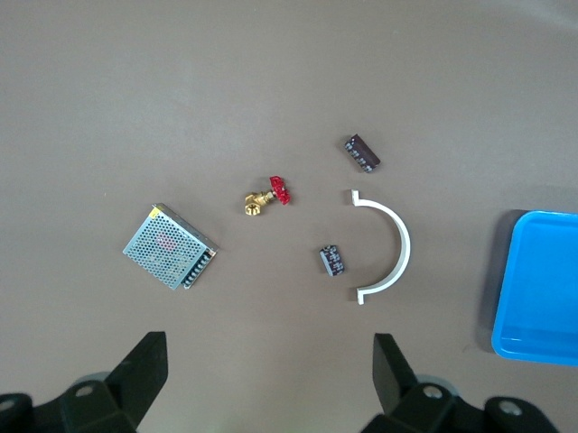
So how far is the spot at pixel (255, 128) from the capacitors near (332, 261) in cm? Tell me briefly.
About 25.9 cm, straight-line.
Estimate the distance between the camera and the spot at pixel (251, 223). In cm, please. Tell me briefly.
Roughly 61.2 cm.
From where this photo was taken, how far away is the capacitors near (332, 261) in cm? Tell me briefly.
The capacitors near (332, 261) sit about 59.2 cm away.
Depth of the spot at pixel (515, 267) from the viewer in cm? Tell me briefly.
61.1 cm.
Estimate the real-world distance between the spot at pixel (545, 161) and the spot at pixel (319, 276). In cm, please. Tell me briefly.
43.3 cm or so.
Depth to the spot at pixel (319, 276), please. In cm, please. Tell me briefly.
It's 62.3 cm away.
Please tell me the depth of the spot at pixel (528, 170) as seen from the camera. In cm, please. Tell me briefly.
Depth: 59.0 cm.
